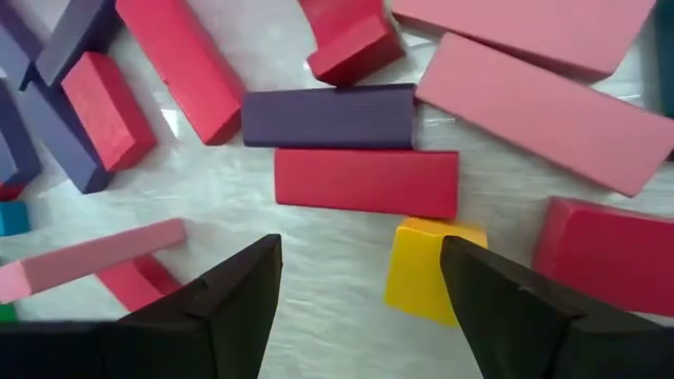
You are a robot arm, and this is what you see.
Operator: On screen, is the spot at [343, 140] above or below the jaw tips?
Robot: above
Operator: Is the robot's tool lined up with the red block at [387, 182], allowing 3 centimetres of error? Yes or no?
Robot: yes
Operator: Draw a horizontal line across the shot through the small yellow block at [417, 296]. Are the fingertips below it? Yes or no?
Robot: no
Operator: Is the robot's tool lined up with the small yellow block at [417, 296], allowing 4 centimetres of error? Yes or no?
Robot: yes
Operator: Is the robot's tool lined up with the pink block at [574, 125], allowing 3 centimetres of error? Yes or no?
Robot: no
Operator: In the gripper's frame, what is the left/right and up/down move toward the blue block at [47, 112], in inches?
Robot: left 7.4 inches, then up 1.1 inches
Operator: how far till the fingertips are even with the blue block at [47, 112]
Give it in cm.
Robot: 11.8 centimetres
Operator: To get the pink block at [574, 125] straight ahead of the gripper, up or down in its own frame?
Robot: up
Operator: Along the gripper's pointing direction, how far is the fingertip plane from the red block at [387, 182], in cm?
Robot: 3.0 centimetres
